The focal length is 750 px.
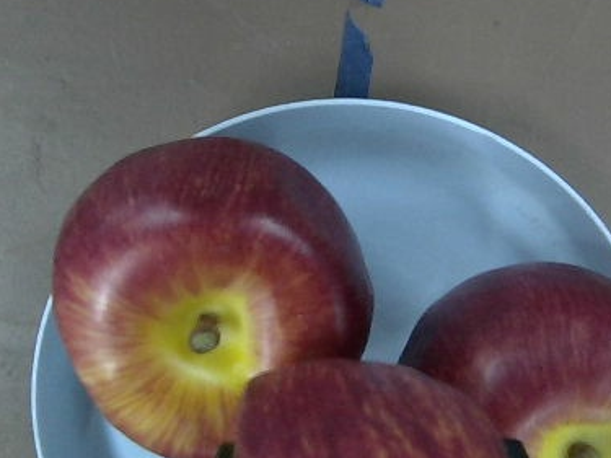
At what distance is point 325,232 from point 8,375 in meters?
0.133

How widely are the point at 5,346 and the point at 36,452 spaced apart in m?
0.037

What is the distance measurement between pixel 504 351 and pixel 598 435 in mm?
27

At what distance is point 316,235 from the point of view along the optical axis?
168 millimetres

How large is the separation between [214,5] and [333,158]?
2.25 inches

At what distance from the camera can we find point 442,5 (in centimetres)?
21.7

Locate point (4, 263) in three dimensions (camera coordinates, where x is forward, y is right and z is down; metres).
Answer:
(0.237, -0.094, 0.011)

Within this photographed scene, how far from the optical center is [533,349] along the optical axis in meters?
0.167

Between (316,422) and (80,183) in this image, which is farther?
(80,183)

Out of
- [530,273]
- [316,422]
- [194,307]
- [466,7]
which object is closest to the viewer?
[316,422]

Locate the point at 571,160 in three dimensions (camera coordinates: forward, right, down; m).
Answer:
(0.223, 0.079, -0.020)

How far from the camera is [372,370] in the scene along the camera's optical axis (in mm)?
144

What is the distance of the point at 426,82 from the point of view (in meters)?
0.221

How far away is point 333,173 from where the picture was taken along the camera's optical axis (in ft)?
0.722

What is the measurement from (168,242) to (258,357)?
32 mm

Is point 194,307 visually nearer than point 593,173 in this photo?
Yes

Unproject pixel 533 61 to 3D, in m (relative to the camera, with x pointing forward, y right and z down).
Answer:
(0.218, 0.067, -0.049)

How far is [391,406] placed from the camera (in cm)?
13.2

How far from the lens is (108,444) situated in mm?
241

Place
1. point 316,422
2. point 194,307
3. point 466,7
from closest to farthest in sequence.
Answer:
point 316,422
point 194,307
point 466,7

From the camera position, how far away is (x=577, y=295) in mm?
174

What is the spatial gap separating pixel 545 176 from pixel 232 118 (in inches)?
3.62

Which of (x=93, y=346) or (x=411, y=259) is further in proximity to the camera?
(x=411, y=259)
